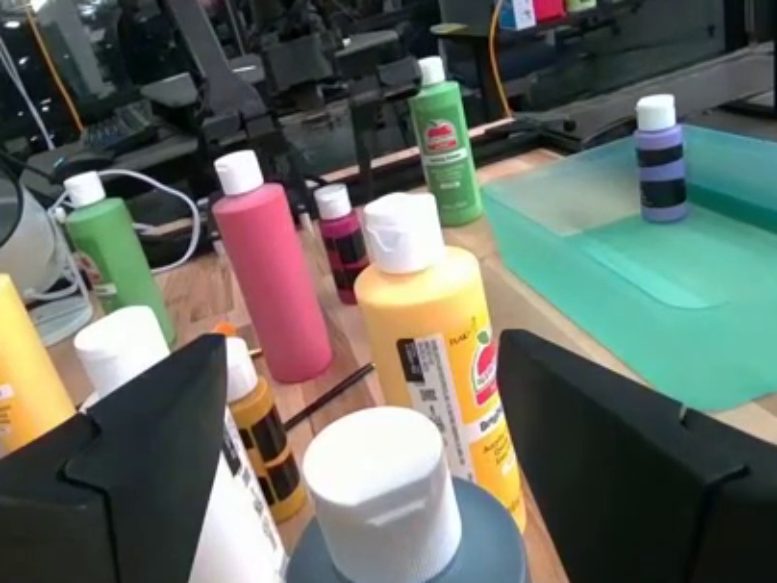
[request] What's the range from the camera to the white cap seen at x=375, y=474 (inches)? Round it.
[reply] 5 inches.
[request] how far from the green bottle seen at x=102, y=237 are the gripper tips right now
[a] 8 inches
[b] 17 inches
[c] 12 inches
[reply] b
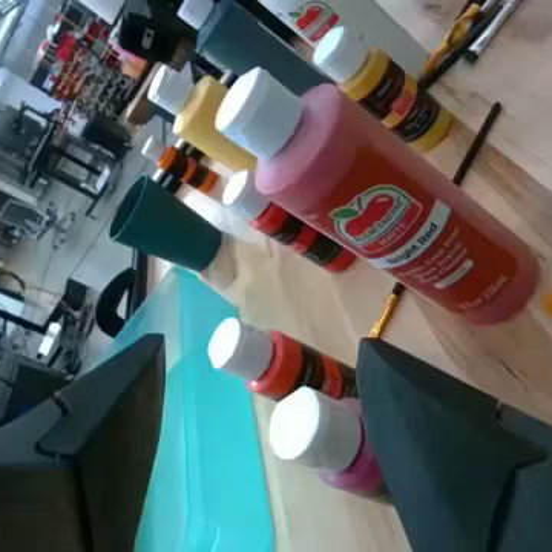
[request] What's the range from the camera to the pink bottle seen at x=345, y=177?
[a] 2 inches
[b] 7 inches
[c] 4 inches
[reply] b
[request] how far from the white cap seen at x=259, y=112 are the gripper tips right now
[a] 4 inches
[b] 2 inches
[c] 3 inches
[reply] a
